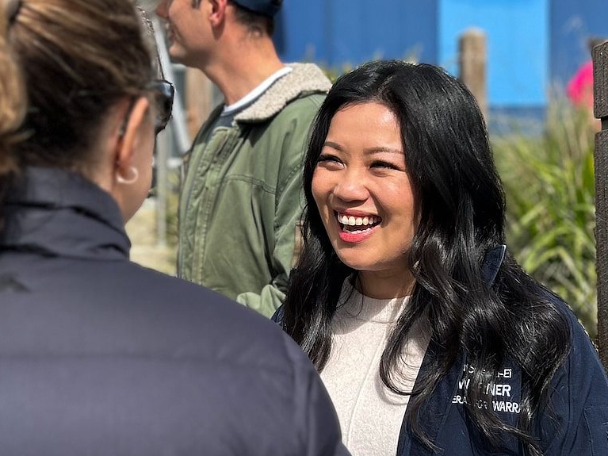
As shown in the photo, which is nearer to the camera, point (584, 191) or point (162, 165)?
point (584, 191)

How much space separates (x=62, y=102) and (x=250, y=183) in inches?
73.4

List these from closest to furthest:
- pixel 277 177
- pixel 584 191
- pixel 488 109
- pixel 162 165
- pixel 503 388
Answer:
pixel 503 388 → pixel 277 177 → pixel 584 191 → pixel 162 165 → pixel 488 109

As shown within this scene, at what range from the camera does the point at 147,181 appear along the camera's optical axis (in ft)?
4.38

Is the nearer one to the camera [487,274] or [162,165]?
[487,274]

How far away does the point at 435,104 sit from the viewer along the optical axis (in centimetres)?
215

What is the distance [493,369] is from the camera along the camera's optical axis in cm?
192

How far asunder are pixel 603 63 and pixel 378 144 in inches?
21.4

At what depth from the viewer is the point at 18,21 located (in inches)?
43.9

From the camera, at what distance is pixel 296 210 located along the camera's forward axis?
2852 mm

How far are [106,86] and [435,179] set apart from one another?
3.62ft

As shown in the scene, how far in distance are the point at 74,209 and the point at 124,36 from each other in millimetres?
234

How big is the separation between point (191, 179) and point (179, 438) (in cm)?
225

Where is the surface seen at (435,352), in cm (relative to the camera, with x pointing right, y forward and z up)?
(29, 202, -28)

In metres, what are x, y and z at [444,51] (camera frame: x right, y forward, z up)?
(1.58, 10.16, 1.99)

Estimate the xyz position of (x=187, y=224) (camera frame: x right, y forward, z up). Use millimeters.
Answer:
(-418, 3243, 14)

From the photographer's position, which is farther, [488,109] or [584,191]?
[488,109]

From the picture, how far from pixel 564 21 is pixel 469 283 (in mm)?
8741

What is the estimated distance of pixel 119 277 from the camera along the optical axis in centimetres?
117

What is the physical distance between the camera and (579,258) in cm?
544

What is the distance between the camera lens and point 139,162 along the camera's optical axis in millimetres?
1285

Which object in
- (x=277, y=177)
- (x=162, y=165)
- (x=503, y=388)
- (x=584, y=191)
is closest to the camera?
(x=503, y=388)

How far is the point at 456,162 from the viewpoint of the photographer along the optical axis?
213cm
